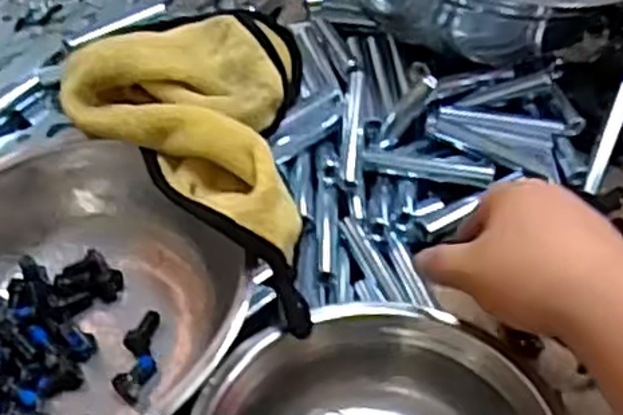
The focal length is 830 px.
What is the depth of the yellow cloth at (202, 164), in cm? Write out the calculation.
Endpoints: (60, 80), (310, 326)
Physical size ≈ 21.1 cm
Apparent size = √((310 - 60)² + (326 - 80)²) = 351 px
Distance = focal length × physical size / apparent size = 830 × 21.1 / 351 = 49.9 cm
